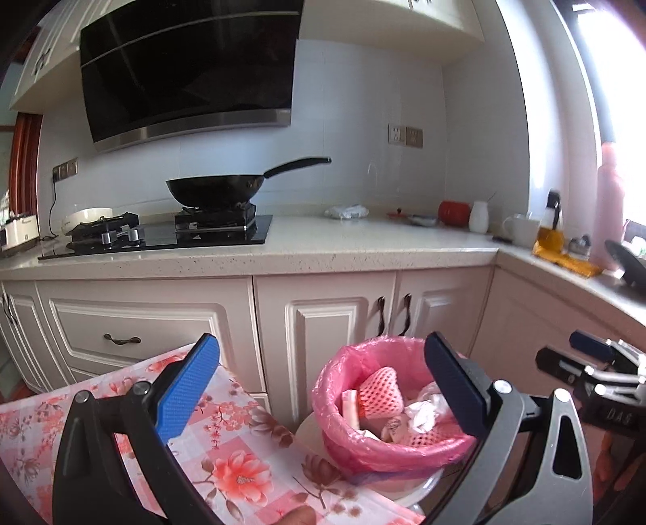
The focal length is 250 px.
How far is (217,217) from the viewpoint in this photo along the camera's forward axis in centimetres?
62.2

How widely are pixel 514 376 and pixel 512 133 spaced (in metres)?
0.784

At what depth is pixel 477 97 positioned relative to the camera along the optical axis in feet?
2.332

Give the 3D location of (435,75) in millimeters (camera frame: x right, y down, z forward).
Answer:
(571, -952, 877)

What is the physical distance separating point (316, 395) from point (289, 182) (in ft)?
2.786

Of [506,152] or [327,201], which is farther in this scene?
[327,201]

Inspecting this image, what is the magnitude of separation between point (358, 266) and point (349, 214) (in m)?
0.452

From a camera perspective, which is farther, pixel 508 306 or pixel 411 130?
pixel 411 130

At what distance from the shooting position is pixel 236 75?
2.104ft

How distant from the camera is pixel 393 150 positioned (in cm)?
98.2

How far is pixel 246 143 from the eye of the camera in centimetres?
88.4

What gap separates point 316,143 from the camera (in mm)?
930

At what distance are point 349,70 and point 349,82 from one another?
64 mm

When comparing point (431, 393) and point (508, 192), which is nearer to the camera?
point (431, 393)

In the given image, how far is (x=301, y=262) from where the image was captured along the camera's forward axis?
444mm

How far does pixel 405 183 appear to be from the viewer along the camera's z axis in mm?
1035

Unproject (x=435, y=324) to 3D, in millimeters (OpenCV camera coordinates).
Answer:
(292, 149, 579)
